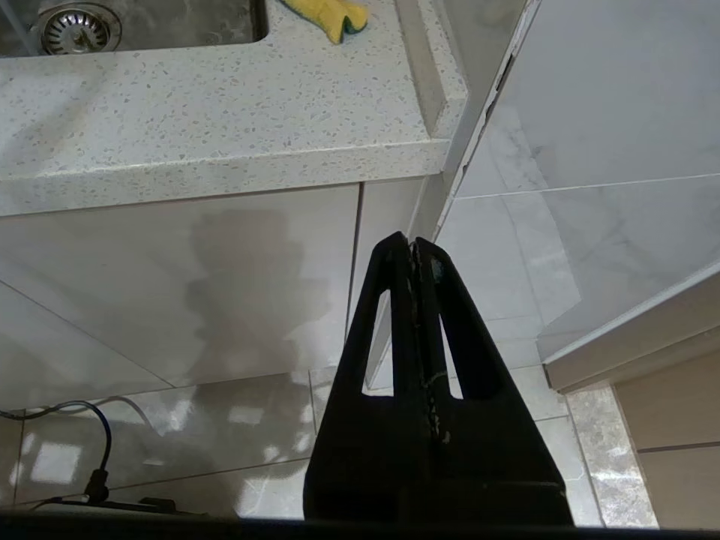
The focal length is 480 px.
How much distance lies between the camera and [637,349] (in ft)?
2.384

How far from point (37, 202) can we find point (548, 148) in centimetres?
32.0

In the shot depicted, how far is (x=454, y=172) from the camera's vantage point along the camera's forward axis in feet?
1.006

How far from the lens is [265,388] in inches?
39.39

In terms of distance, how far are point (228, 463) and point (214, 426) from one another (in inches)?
3.03

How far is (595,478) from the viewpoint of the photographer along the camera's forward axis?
101.1 cm

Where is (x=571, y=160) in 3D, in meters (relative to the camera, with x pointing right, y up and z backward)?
(0.141, 0.072, -0.320)

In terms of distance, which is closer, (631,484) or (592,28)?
(592,28)

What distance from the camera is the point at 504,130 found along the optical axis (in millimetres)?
276

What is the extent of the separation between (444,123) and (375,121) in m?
0.046

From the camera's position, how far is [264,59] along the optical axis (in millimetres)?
332

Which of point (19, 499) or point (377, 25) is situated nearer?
point (377, 25)

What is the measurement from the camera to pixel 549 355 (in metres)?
0.982

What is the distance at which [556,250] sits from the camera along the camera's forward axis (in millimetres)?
470

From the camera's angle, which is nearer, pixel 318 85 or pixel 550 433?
pixel 318 85

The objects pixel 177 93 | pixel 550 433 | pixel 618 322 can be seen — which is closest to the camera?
pixel 177 93

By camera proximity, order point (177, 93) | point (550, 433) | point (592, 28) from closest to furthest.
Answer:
point (592, 28)
point (177, 93)
point (550, 433)

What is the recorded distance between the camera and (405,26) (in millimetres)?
349

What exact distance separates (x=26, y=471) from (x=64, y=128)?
0.909 meters

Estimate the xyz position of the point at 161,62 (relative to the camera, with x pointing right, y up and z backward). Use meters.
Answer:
(-0.132, 0.138, -0.323)

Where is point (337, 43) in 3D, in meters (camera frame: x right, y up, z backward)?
(-0.016, 0.161, -0.344)

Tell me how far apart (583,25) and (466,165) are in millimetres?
101

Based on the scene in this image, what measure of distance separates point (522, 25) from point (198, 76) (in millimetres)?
211
